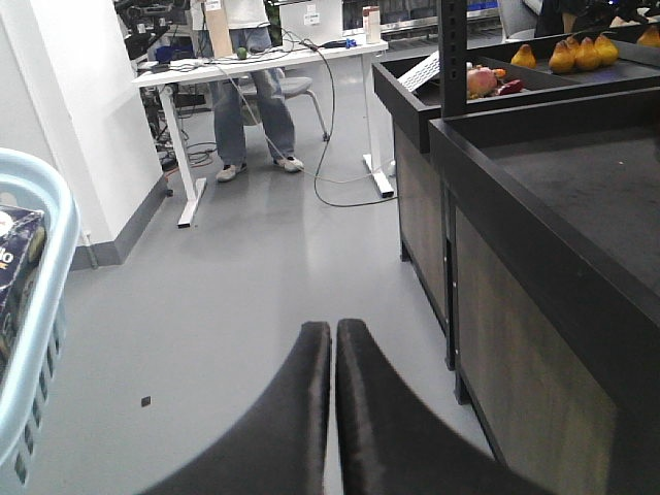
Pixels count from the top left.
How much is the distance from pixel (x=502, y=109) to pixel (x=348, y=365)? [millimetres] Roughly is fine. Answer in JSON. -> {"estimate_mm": 1053}
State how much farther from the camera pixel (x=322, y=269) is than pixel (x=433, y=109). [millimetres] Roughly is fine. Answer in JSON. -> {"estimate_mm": 917}
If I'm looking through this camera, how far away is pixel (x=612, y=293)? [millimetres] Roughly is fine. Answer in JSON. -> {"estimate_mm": 450}
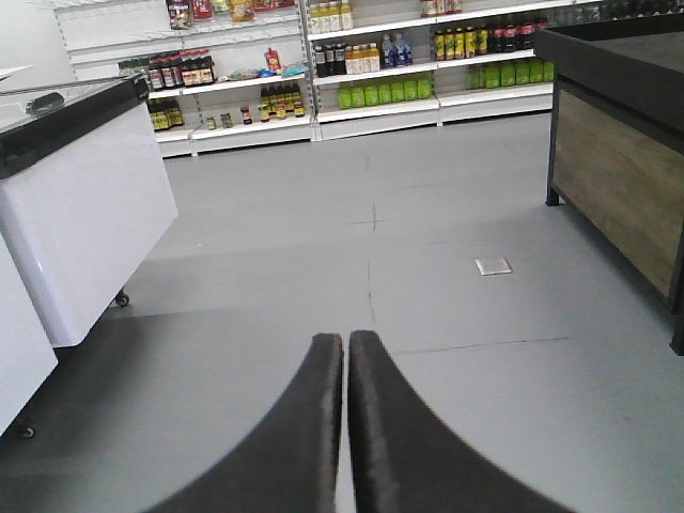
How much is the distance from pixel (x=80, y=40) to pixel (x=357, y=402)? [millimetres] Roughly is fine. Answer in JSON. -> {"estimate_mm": 4647}
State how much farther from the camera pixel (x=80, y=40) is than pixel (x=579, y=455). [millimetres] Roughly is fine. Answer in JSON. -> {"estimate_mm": 2829}
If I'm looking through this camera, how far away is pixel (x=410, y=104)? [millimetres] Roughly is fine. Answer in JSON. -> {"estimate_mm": 3888}
